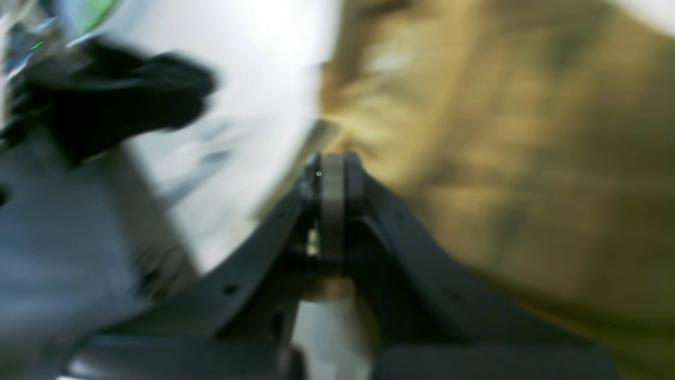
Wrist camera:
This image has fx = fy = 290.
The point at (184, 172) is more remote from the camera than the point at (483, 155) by 13.6 cm.
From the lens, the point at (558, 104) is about 15.1 cm away.
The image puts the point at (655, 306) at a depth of 11.3 cm.
